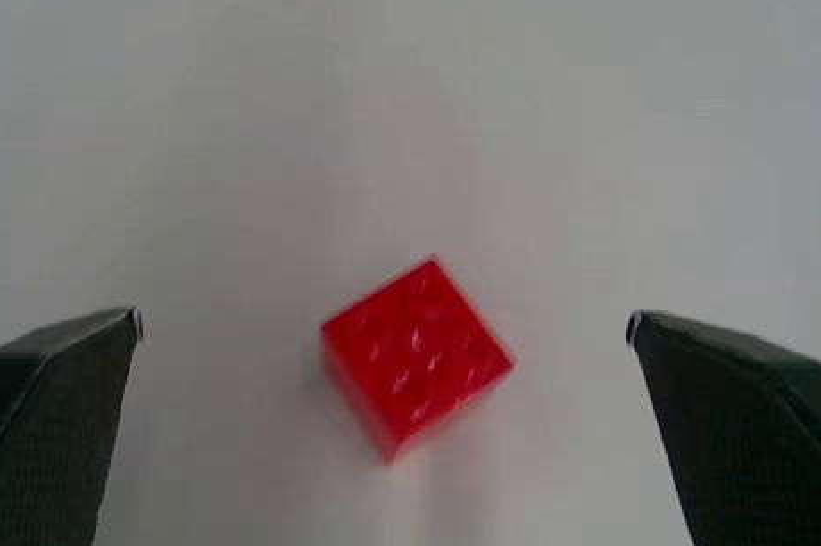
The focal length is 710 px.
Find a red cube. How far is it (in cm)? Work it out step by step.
Location: (411, 354)
Edges: (368, 298), (451, 412)
Apparent size = sqrt((451 - 368)^2 + (412 - 298)^2) = 141 px
Real size ≈ 3.0 cm
Distance = focal length * real size / apparent size = 710 * 3.0 / 141 = 15.1 cm
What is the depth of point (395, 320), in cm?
15.4
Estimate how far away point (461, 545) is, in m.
0.163
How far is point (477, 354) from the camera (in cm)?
15.0
